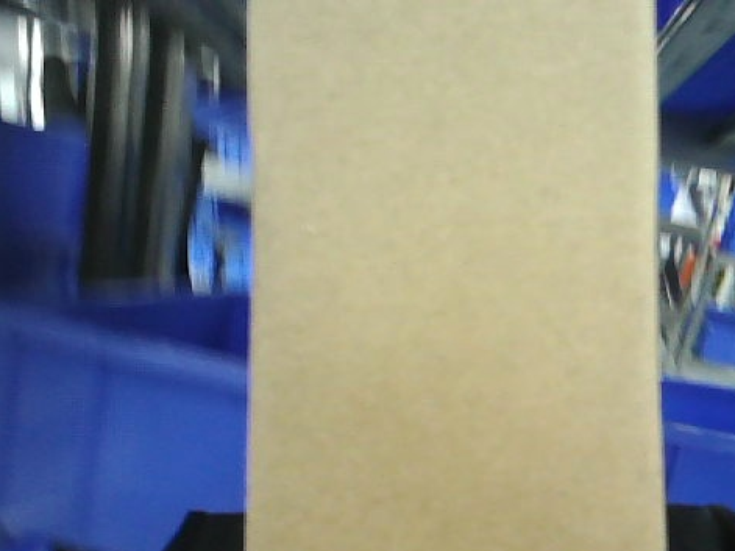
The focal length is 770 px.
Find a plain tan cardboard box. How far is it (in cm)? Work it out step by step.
Location: (458, 537)
Edge pixels: (253, 374), (656, 374)
Size in pixels = 656 - 253 = 403 px
True size ≈ 4.6 cm
Distance = focal length × true size / size in pixels = 770 × 4.6 / 403 = 8.8 cm
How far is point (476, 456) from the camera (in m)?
0.088
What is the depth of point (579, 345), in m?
0.088
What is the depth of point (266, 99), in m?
0.090
